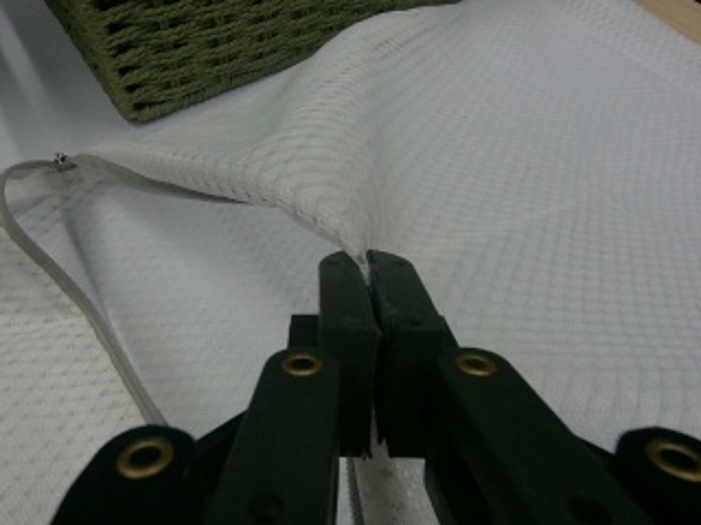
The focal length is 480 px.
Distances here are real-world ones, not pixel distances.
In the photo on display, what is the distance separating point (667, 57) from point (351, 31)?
0.214m

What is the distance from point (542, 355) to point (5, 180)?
0.275 meters

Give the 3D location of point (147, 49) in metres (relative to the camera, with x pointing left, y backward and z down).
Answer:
(0.107, -0.245, -0.113)

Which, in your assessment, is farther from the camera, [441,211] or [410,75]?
[410,75]

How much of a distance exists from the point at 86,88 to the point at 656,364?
0.344m

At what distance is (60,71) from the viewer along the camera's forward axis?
0.971ft

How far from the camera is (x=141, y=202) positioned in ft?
0.783

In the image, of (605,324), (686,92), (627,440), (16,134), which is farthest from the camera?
(686,92)

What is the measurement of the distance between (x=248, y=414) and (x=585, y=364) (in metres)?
0.187

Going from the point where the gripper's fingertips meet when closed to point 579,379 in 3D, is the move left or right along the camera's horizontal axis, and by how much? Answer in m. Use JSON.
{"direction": "right", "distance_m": 0.094}

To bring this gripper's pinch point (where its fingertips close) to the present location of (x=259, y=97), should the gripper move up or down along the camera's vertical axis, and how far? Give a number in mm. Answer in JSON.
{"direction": "up", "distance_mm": 109}

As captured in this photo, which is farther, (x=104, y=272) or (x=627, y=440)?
(x=104, y=272)

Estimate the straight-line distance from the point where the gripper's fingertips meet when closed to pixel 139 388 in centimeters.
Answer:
12.4

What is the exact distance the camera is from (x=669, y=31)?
34.4 centimetres

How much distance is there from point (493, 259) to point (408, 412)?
167 millimetres

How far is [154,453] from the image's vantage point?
0.060 meters

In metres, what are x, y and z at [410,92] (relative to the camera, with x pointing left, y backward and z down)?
(-0.037, -0.299, -0.106)

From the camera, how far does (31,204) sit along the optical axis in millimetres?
232

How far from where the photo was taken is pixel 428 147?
0.275 meters

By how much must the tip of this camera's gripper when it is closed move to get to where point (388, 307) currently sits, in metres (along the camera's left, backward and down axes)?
(-0.005, 0.026, 0.000)

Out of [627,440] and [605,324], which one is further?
[605,324]

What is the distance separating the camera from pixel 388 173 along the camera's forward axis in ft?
0.858

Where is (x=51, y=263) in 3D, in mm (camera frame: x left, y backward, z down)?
(141, -214, 1)

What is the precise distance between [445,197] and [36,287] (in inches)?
8.06

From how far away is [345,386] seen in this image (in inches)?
3.24

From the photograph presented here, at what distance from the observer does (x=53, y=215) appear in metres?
0.229

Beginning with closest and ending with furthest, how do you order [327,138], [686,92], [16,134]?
[327,138] < [16,134] < [686,92]
